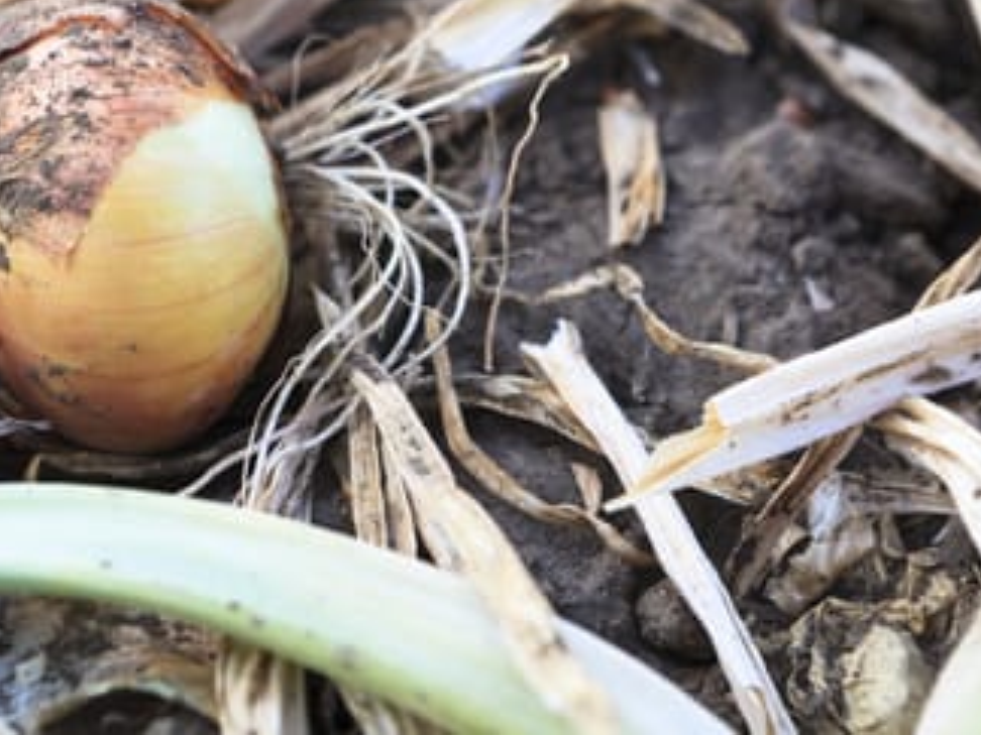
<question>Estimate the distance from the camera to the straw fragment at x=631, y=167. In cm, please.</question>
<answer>45.3 cm</answer>
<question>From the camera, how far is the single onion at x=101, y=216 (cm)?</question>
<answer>38.4 cm</answer>
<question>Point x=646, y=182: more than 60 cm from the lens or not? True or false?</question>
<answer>false</answer>
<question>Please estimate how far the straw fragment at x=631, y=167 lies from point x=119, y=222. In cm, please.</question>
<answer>10.8 cm</answer>
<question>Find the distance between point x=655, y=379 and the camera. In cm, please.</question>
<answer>42.0 cm</answer>
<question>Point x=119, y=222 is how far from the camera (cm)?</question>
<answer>38.4 cm</answer>
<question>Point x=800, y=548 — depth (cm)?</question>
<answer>39.5 cm</answer>
